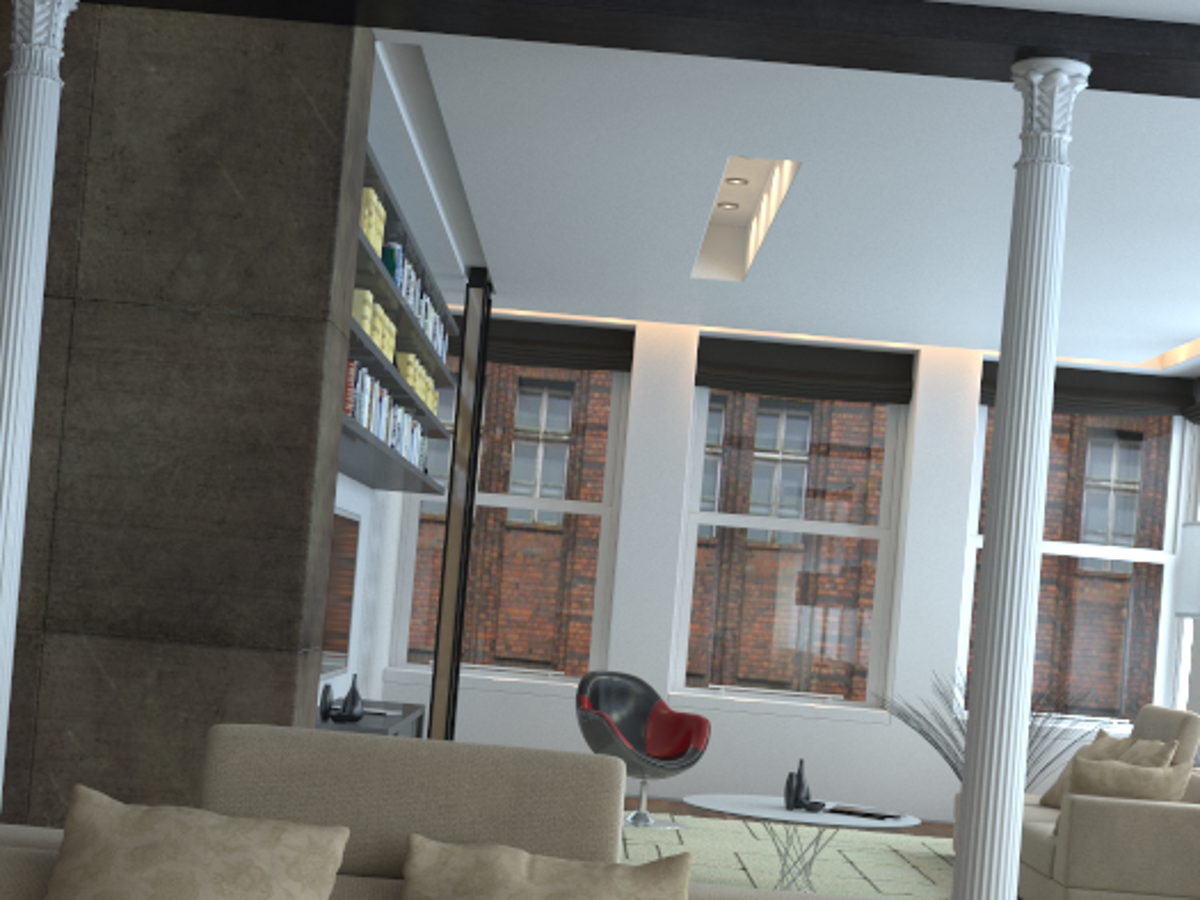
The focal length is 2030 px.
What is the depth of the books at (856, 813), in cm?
869.7
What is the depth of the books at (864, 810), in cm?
871.8
